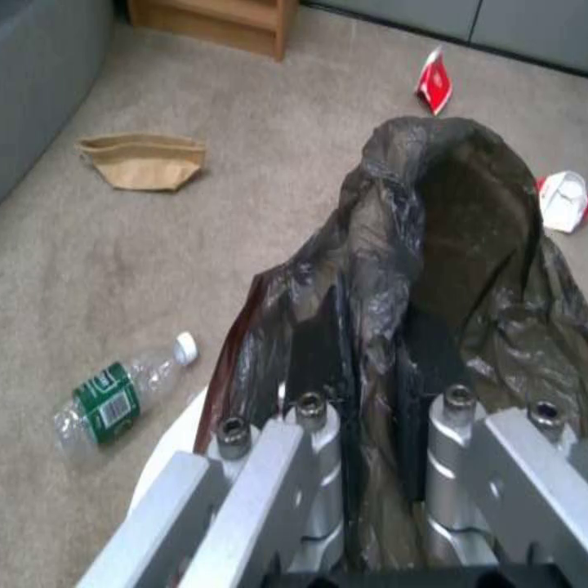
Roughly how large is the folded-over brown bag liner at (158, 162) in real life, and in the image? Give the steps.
Actual span ≈ 20.5 cm
Edges: (88, 160), (203, 164)
Span in the image = √((203 − 88)² + (164 − 160)²) = 115 px
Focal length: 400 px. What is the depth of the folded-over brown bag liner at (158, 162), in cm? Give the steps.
Depth = focal length × actual span ÷ span in the image = 400 × 20.5 ÷ 115 = 71.3 cm
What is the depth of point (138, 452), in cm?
50.8
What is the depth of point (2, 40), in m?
0.618
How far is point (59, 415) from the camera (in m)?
0.452
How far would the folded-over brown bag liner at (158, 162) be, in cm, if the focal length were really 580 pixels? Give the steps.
Depth = focal length × actual span ÷ span in the image = 580 × 20.5 ÷ 115 = 103.4 cm
